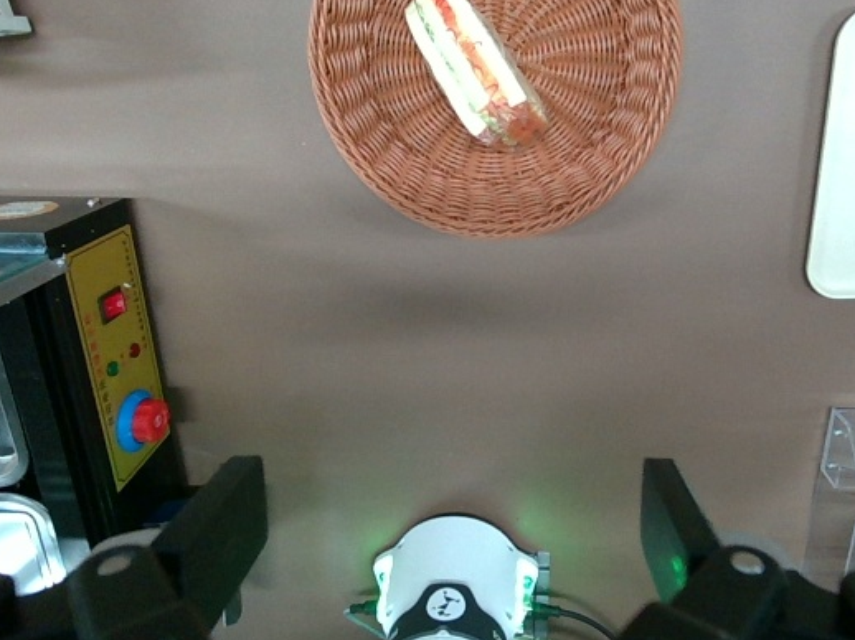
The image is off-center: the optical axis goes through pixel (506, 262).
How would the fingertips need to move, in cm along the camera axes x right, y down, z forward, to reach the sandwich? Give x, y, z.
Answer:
[-1.1, -19.6, 29.6]
